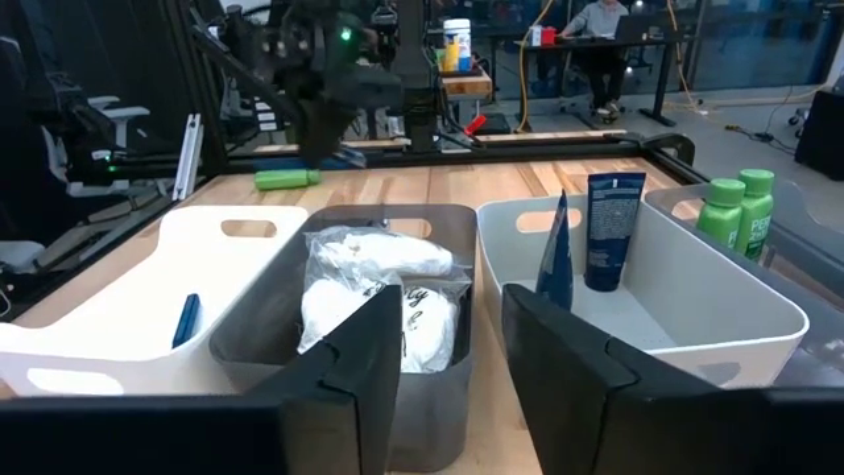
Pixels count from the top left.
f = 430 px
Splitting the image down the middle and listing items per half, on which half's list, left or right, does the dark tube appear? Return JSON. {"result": "right"}
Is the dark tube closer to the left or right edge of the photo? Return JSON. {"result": "right"}
